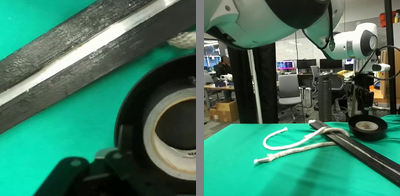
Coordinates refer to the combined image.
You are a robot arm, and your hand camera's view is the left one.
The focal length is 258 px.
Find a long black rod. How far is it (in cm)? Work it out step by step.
Location: (21, 64)
Edge pixels: (40, 36), (72, 93)
Size in the image = sqrt((72 - 40)^2 + (93 - 36)^2) = 65 px
True size ≈ 6.6 cm
Depth = focal length * true size / size in the image = 258 * 6.6 / 65 = 26.2 cm
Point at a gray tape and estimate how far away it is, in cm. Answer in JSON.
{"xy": [180, 161], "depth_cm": 27.9}
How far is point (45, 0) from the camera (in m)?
0.27
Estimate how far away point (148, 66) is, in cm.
28.0
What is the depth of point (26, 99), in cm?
27.8
